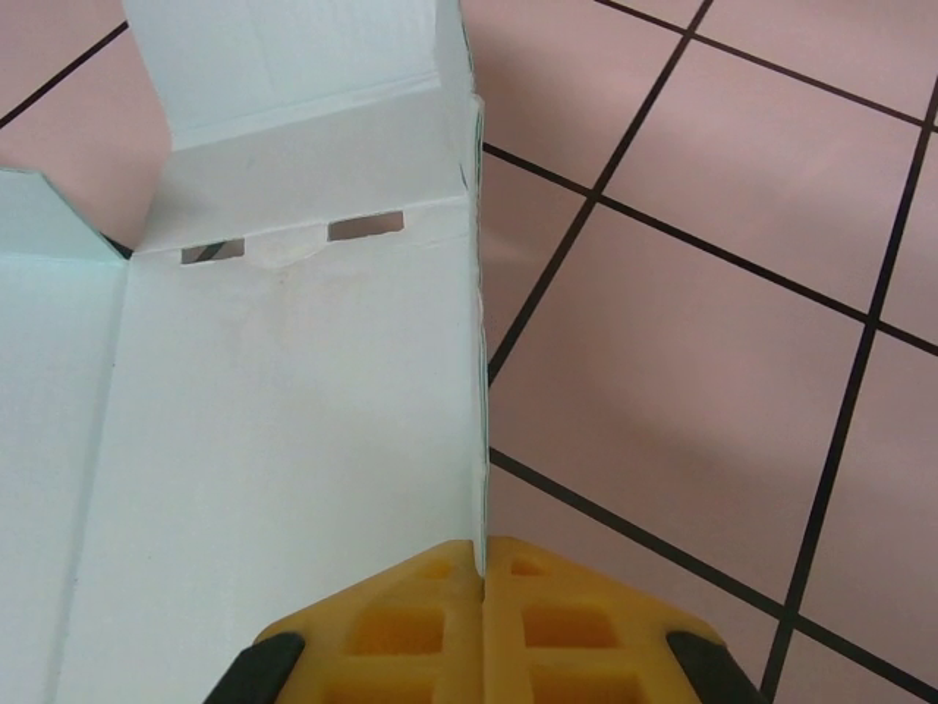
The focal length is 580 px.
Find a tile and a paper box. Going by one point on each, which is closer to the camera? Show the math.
Tile: at (777, 169), depth: about 21.3 cm
Paper box: at (242, 431), depth: about 14.7 cm
Comparison: 14.7 < 21.3
Answer: paper box
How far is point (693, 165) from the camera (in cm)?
21.2
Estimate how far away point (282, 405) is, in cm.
14.5
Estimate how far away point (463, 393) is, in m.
0.131
